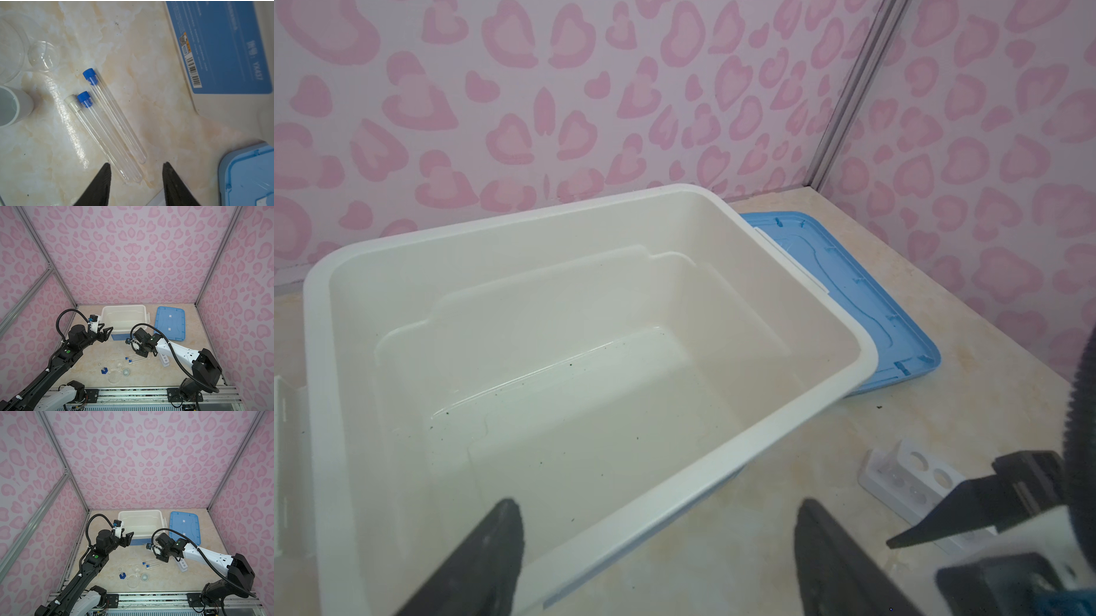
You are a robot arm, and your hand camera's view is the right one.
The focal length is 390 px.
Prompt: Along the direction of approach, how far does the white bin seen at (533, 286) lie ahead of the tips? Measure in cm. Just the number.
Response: 25.8

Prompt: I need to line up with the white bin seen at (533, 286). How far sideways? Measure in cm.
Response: 10.4 left

